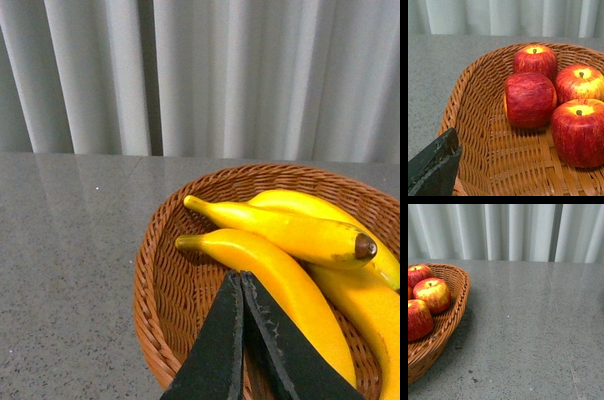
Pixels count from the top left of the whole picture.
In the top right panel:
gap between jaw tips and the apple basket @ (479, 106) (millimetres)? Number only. 228
